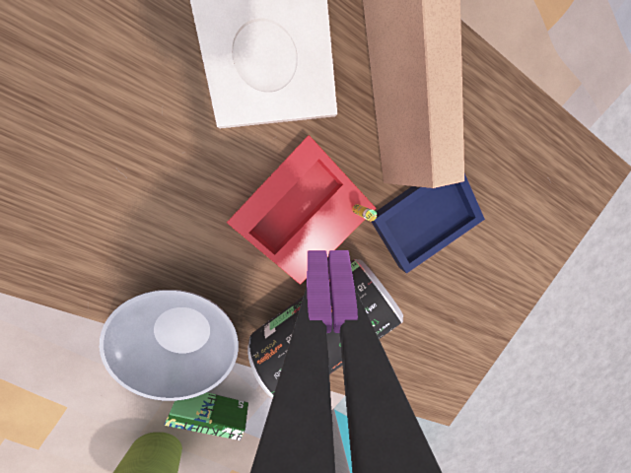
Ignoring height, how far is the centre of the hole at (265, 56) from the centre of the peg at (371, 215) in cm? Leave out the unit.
13.3
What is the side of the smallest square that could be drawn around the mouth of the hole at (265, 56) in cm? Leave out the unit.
4.7
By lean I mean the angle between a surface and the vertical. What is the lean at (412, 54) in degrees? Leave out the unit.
0
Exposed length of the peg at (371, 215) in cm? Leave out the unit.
3.3
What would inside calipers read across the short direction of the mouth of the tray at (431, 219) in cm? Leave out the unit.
5.0
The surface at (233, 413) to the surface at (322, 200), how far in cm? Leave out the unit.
22.8
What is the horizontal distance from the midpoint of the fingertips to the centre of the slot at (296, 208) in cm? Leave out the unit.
1.3
